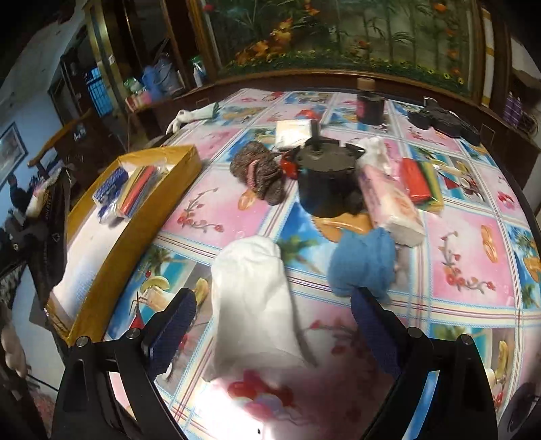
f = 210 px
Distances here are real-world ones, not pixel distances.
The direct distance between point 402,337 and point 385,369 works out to 1.5 centimeters.
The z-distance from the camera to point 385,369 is 6.2 centimeters.
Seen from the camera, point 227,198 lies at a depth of 24.8 centimeters.
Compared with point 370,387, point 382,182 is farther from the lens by 6.5 centimeters.
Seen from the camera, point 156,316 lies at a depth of 7.9 centimeters.
